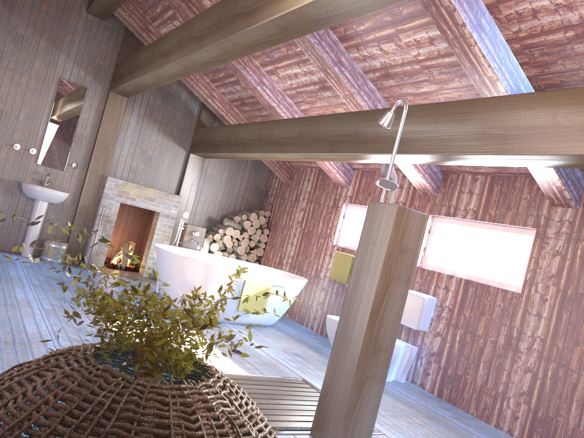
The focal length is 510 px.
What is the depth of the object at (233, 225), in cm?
800.7
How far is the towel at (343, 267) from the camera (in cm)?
639.0
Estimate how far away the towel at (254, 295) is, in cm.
563.2
